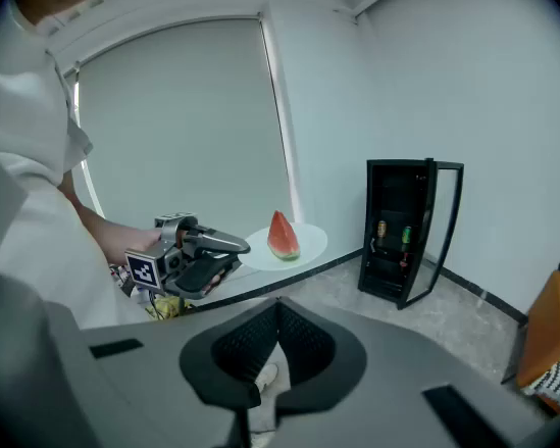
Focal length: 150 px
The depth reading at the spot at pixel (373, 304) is 103.3 cm.
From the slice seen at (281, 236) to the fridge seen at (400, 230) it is 121.1 cm.
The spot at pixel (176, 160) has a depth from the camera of 94.6 cm.
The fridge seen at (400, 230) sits 100.1 cm from the camera.
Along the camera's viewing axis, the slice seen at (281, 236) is 21.6 cm out.
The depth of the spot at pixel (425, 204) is 64.5 cm.
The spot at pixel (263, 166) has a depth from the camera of 117.6 cm.
